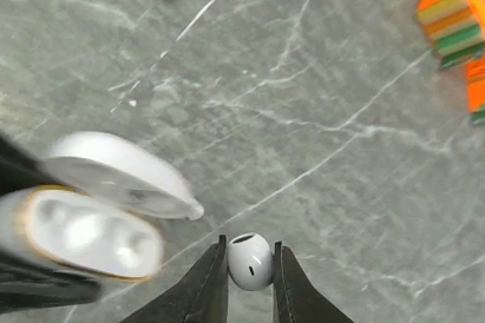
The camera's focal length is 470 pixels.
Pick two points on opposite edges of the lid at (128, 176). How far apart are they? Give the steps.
Actual size ≈ 5.4 cm
Edges: (56, 142), (203, 213)
Apparent size = √((203 - 56)² + (213 - 142)²) = 163 px
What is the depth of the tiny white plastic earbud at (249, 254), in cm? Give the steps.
Actual size ≈ 1.9 cm
Edges: (249, 233), (249, 290)
Apparent size = 290 - 233 = 57 px
Depth = focal length · actual size / apparent size = 470 · 1.9 / 57 = 15.7 cm
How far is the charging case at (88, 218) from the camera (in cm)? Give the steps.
Actual size ≈ 4.4 cm
Edges: (52, 266), (143, 150)
Apparent size = √((143 - 52)² + (266 - 150)²) = 147 px
Depth = focal length · actual size / apparent size = 470 · 4.4 / 147 = 14.1 cm
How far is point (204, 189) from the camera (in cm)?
44.7
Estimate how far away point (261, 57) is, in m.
0.48
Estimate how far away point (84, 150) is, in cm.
13.0
